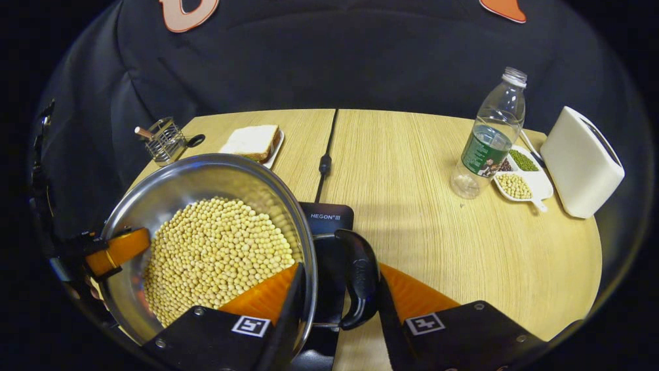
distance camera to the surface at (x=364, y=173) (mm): 333
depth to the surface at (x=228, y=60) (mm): 404
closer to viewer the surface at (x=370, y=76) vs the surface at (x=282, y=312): surface at (x=282, y=312)
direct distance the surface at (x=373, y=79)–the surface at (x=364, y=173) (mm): 296
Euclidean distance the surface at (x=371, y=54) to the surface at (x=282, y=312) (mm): 521
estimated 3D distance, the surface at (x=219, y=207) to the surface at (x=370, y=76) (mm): 453
